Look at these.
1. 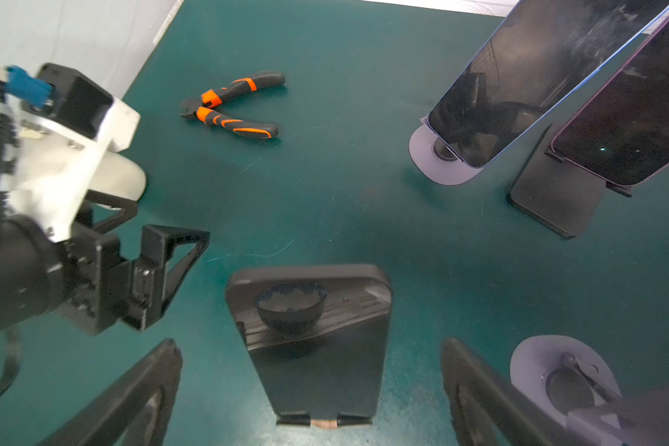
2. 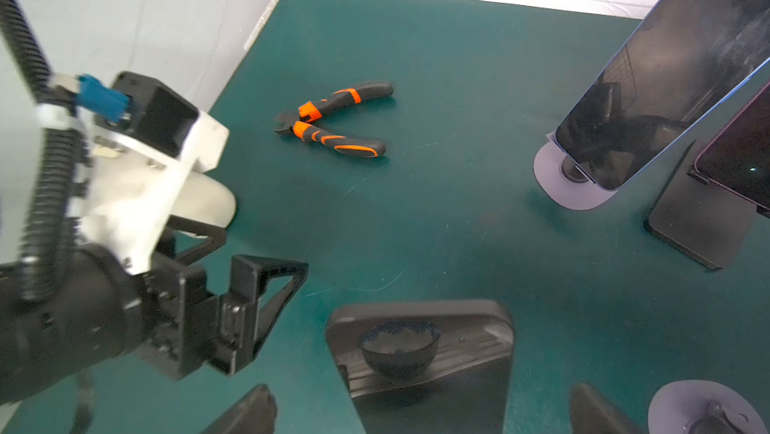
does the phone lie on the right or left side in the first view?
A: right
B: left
A: right
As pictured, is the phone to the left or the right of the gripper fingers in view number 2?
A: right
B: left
A: right
